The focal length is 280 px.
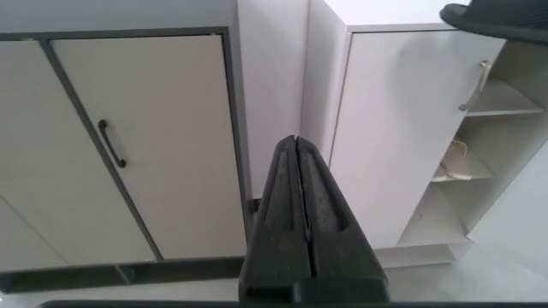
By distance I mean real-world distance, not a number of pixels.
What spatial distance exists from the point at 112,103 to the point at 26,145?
0.699 feet

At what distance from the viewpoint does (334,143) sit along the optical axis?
0.55 m

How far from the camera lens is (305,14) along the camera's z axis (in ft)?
2.18

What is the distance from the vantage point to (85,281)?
3.043 feet

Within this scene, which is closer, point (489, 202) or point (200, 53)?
point (200, 53)

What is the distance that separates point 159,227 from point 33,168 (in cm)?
29.1

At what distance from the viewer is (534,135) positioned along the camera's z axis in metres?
0.67

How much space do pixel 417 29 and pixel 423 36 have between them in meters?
0.02

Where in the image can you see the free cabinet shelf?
[505, 102]

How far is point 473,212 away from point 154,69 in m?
0.97

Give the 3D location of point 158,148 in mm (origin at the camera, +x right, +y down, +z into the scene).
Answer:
(-216, -21, 539)

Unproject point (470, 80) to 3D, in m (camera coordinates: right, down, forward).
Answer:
(0.348, -0.137, 0.486)

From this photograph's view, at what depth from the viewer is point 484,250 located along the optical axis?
1030 millimetres

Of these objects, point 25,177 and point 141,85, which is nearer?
point 141,85

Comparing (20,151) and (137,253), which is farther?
(137,253)

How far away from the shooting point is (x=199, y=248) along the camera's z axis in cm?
79.9

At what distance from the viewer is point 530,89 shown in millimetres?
675

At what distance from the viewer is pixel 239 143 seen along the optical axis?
532 mm
